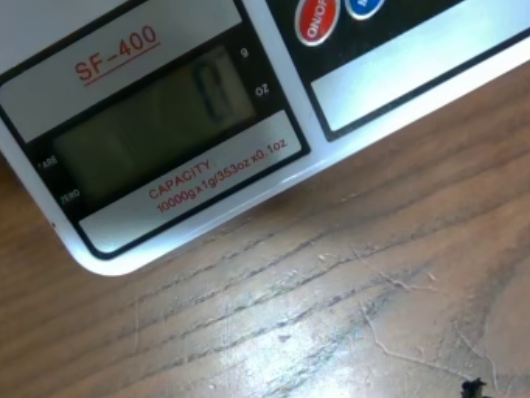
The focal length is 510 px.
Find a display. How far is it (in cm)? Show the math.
Position in the image: (132, 140)
Edge pixels: (72, 173), (241, 81)
Apparent span = sqrt((241 - 72)^2 + (173 - 81)^2) = 192 px
Real span: about 5.2 cm
Distance from the camera = focal length * real span / apparent span = 510 * 5.2 / 192 = 13.8 cm
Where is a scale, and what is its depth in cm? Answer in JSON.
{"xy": [171, 86], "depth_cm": 13.2}
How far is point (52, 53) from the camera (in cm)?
12.7
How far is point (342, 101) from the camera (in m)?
0.137
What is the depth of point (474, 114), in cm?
15.6
